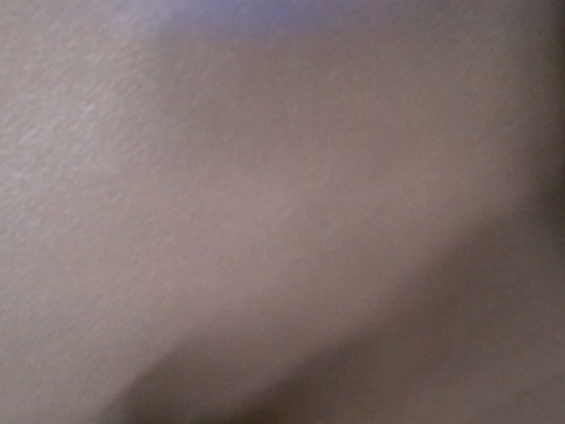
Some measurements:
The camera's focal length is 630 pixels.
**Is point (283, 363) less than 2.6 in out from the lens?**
no

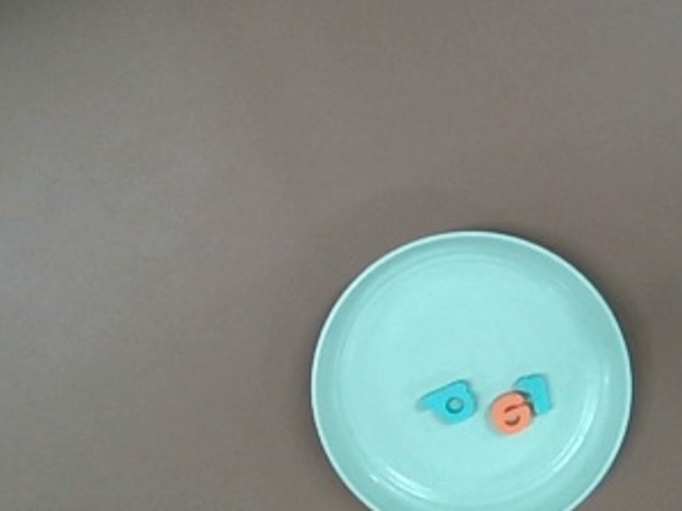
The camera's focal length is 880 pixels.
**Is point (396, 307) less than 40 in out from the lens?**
yes

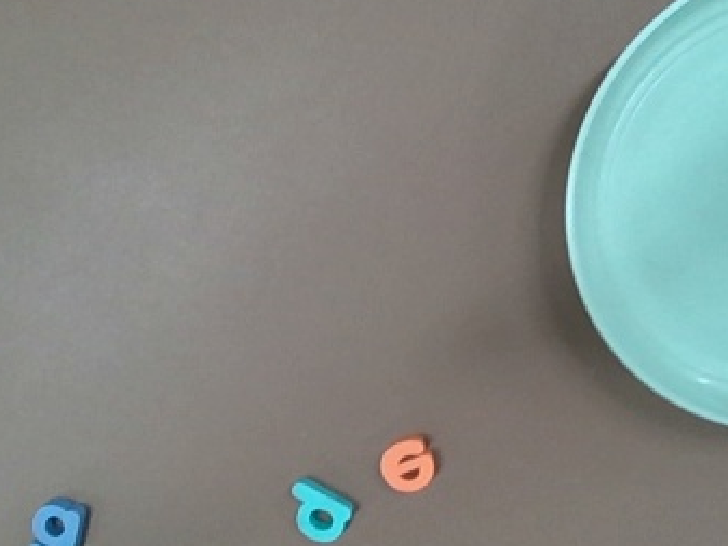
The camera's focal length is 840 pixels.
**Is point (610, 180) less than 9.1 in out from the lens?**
no

